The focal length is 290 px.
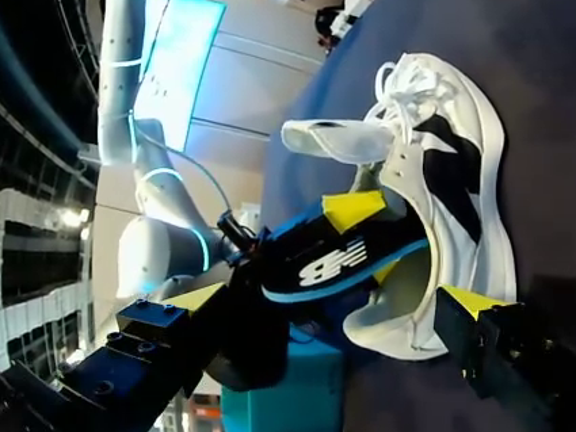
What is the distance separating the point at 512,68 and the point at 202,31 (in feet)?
6.264

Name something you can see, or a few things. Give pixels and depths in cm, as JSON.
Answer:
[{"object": "shoe", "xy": [451, 176], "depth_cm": 17.1}]

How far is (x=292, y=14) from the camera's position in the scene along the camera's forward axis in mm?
2537

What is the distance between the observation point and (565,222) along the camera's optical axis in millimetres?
126

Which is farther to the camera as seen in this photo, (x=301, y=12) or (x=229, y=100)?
(x=301, y=12)

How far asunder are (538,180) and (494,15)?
184mm

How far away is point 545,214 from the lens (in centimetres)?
14.4

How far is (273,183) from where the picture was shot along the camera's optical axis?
956 mm

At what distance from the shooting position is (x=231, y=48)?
2.318m

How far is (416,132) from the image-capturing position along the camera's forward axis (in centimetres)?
18.4

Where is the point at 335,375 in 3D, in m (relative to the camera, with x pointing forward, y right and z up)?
(0.372, 0.060, -0.237)

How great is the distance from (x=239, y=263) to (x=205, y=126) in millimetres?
2234

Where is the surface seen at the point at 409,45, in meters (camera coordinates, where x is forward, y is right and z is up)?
(0.319, 0.164, 0.236)

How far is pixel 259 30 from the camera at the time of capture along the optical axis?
2418 millimetres

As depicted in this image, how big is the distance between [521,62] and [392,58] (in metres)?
0.233

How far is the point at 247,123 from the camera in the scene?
7.600ft

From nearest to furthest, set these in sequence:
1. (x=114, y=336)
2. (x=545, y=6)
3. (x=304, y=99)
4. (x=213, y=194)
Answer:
(x=114, y=336) < (x=545, y=6) < (x=304, y=99) < (x=213, y=194)

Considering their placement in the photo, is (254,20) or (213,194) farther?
(254,20)
